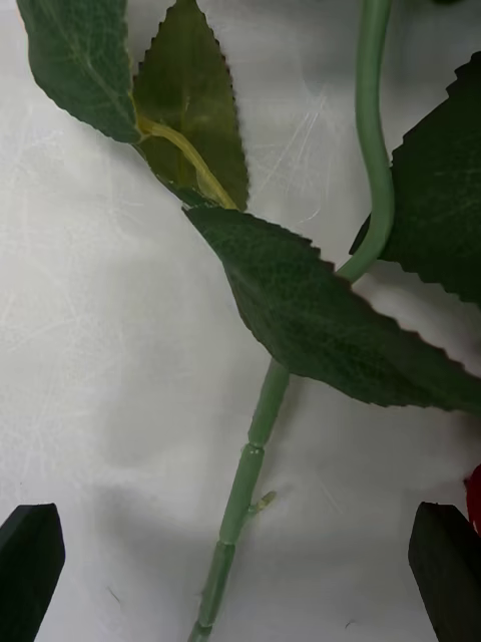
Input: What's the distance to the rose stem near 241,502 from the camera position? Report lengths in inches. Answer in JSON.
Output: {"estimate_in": 4.4}
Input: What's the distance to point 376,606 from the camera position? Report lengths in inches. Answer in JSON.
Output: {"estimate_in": 4.9}
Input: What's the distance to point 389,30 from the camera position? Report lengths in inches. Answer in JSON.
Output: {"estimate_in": 3.6}
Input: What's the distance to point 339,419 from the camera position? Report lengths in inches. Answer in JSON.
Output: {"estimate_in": 4.4}
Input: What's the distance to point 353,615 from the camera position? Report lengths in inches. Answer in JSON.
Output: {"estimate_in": 5.0}
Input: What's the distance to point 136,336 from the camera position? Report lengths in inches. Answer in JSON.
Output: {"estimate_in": 4.4}
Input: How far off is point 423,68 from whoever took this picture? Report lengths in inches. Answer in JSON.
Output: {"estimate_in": 3.6}
